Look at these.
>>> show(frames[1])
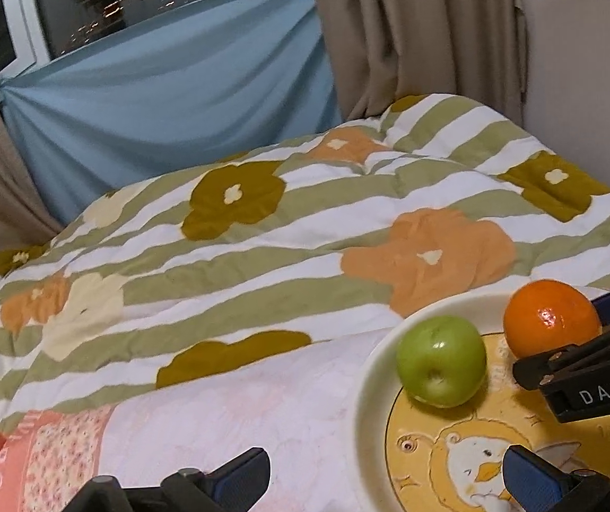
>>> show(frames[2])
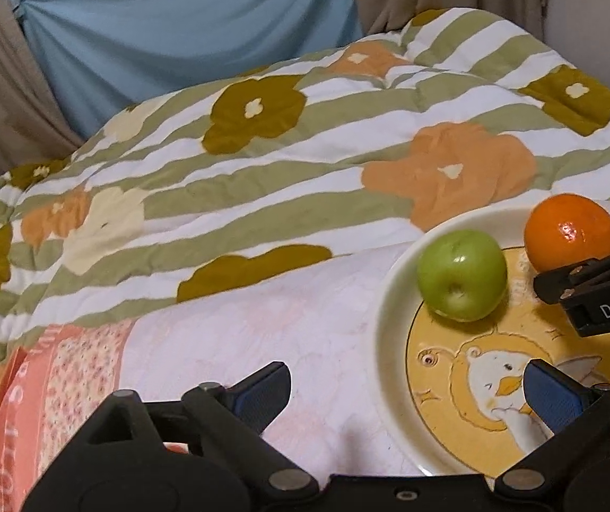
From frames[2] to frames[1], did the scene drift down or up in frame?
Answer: down
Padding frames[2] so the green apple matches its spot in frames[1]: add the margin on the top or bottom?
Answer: top
